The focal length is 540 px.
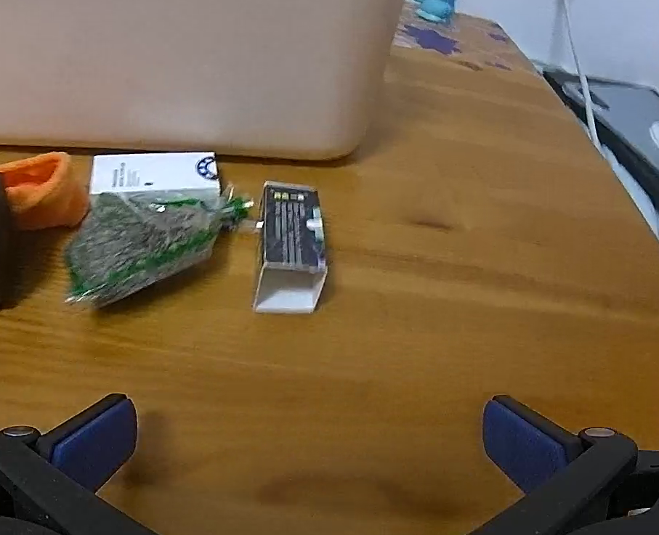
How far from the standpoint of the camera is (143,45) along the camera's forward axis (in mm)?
216

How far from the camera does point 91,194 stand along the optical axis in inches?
8.59

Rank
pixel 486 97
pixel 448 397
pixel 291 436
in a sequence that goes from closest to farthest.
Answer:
1. pixel 291 436
2. pixel 448 397
3. pixel 486 97

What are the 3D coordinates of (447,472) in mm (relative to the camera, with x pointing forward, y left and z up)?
(163, -38, -66)

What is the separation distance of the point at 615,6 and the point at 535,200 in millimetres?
508

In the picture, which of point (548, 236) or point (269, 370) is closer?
point (269, 370)

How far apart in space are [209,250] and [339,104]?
101 mm

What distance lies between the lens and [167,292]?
0.202 meters

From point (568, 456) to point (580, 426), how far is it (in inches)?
4.23

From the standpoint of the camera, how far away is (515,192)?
0.300 meters

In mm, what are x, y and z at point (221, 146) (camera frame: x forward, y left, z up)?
(261, 53, 60)

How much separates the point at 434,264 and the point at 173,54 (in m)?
0.150

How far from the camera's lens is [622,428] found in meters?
0.184

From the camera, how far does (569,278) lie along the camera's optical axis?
0.248 metres

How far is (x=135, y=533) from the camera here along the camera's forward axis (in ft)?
0.200

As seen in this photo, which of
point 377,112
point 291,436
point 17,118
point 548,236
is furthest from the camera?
point 377,112

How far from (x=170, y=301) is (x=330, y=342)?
0.062m

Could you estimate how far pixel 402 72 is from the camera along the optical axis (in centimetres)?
41.2

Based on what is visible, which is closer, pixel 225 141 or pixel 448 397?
pixel 448 397

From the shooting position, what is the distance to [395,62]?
0.427m

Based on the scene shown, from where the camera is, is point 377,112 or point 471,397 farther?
point 377,112

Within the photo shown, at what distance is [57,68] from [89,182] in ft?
0.194

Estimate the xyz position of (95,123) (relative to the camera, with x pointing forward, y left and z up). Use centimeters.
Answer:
(24.4, 11.5, 7.1)
